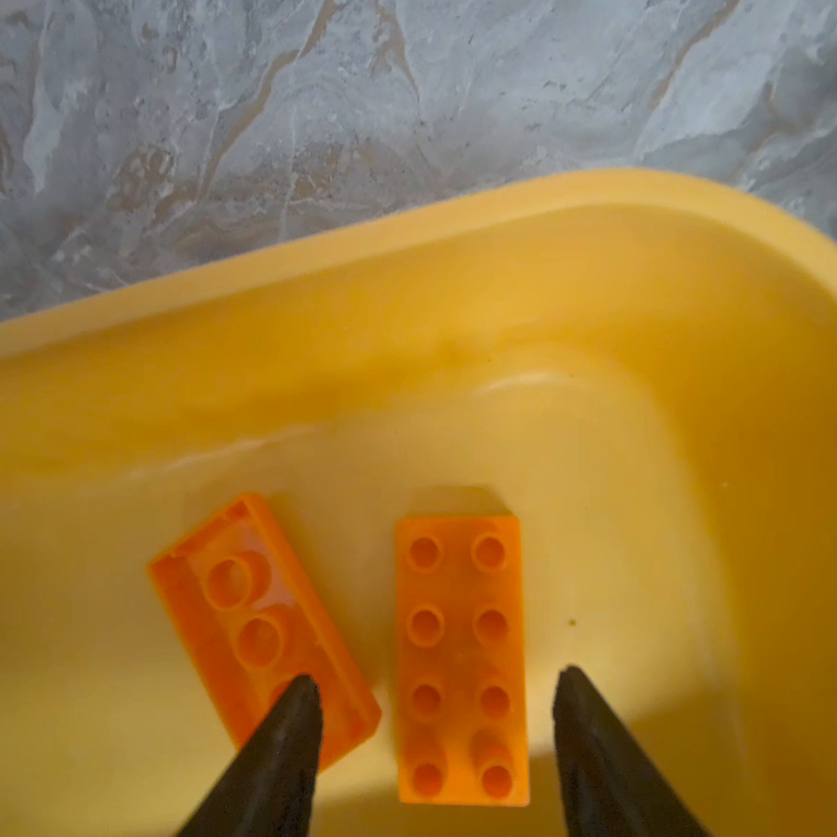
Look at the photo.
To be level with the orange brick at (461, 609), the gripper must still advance 2 centimetres.
